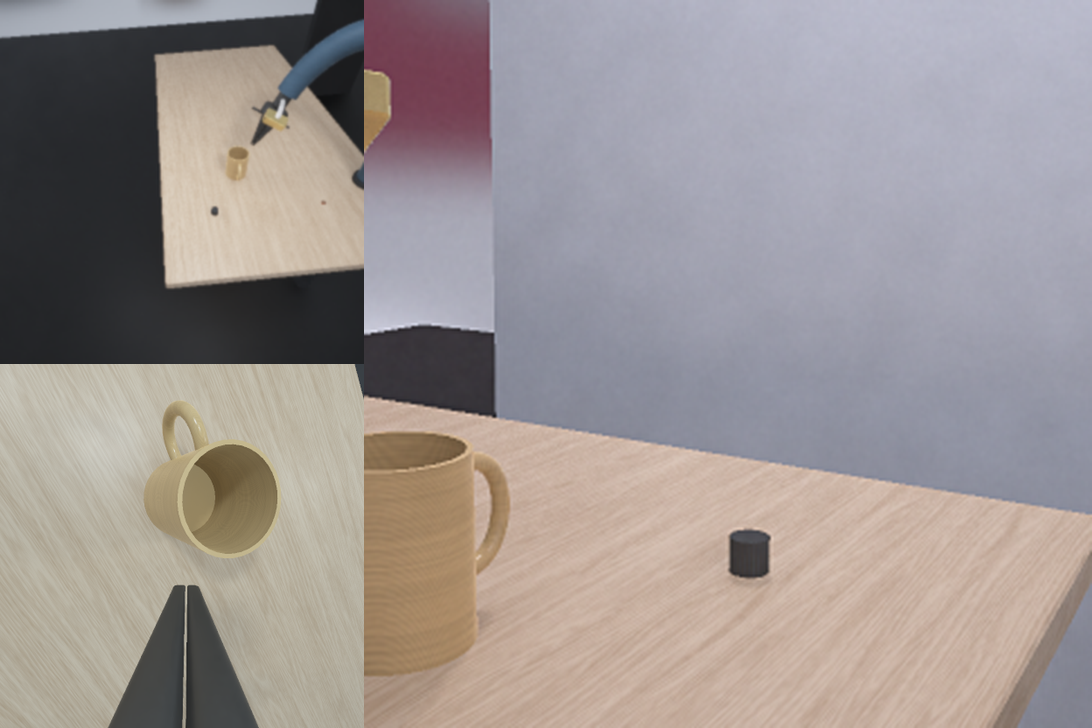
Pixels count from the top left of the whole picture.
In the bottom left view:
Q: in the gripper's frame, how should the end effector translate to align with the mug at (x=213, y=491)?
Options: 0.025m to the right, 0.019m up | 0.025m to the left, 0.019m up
0.025m to the right, 0.019m up
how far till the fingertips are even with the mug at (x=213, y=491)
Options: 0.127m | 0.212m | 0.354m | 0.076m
0.127m
